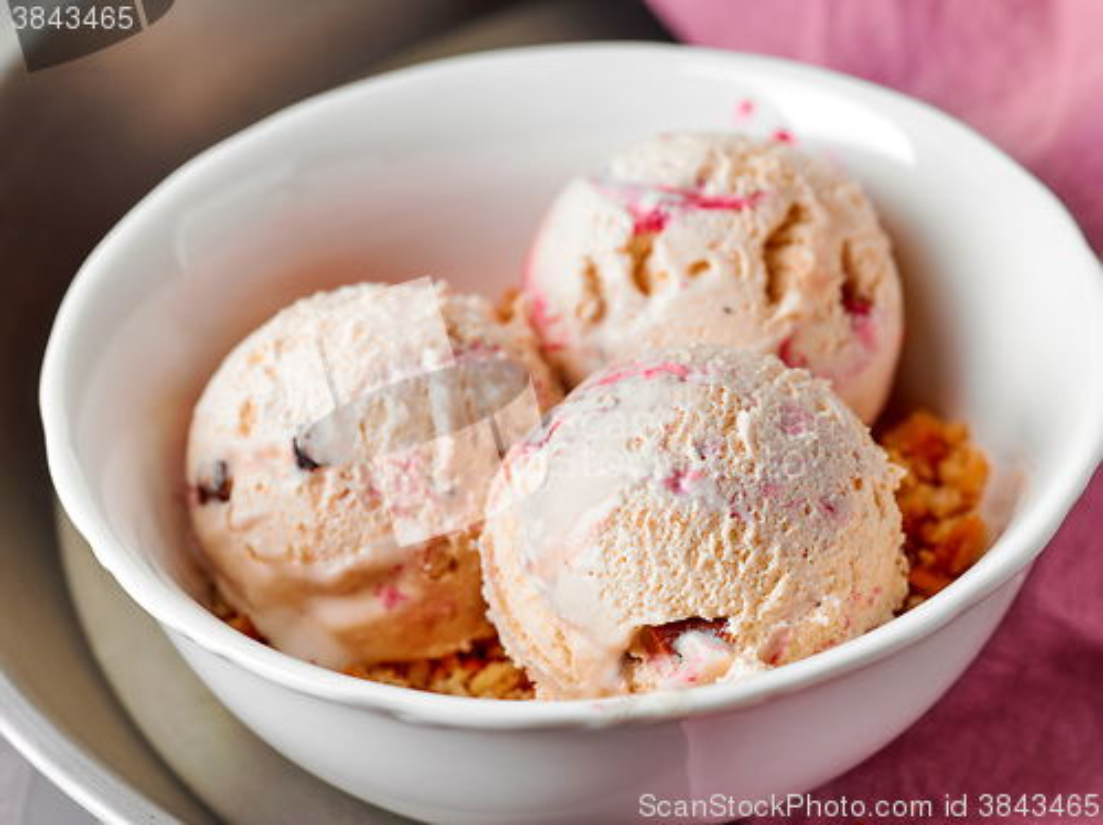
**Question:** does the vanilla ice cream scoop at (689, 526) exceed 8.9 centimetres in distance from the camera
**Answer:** Yes

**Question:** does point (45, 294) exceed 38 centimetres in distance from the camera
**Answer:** No

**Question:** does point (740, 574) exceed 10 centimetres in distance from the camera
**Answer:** Yes

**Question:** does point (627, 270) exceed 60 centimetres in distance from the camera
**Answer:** No

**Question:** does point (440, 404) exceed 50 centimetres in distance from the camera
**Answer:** No

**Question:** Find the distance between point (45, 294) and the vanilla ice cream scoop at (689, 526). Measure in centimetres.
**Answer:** ~12.4 centimetres

